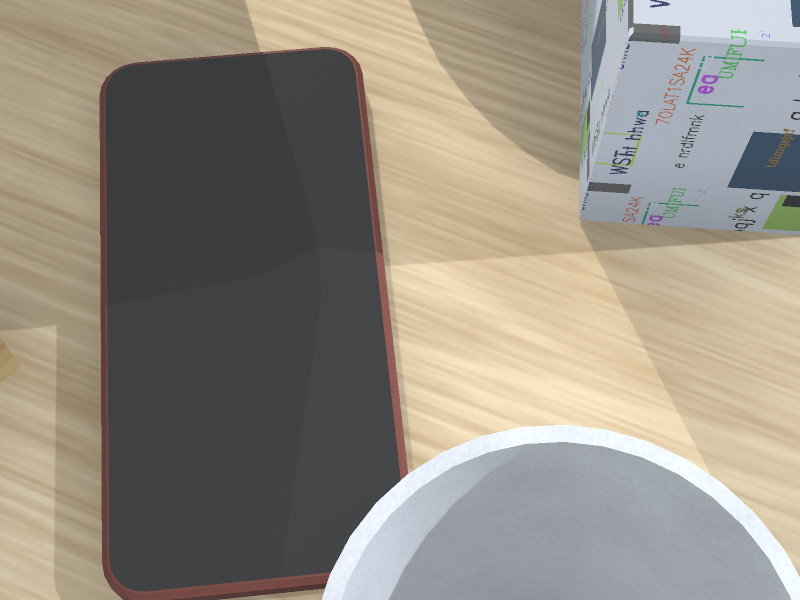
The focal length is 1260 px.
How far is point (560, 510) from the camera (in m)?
0.23
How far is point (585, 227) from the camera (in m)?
0.33
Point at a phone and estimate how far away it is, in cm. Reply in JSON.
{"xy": [240, 324], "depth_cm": 30.9}
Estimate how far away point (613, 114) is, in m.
0.29
